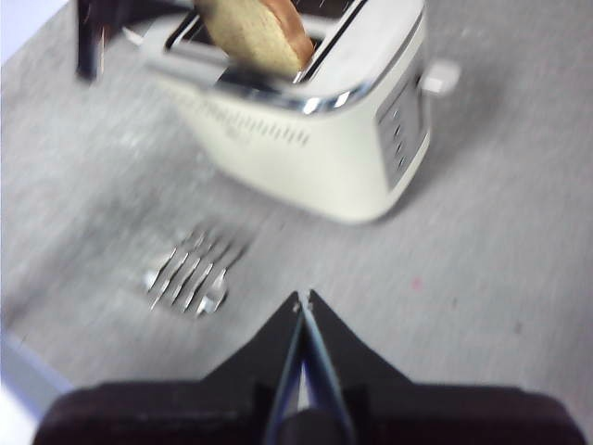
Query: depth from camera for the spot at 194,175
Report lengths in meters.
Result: 0.546 m
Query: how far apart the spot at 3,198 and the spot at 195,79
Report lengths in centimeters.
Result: 46.8 cm
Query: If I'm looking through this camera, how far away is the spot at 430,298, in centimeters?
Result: 38.2 cm
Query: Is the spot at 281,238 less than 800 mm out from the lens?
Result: yes
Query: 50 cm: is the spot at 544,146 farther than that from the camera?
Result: no
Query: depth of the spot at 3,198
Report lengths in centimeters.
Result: 63.1 cm
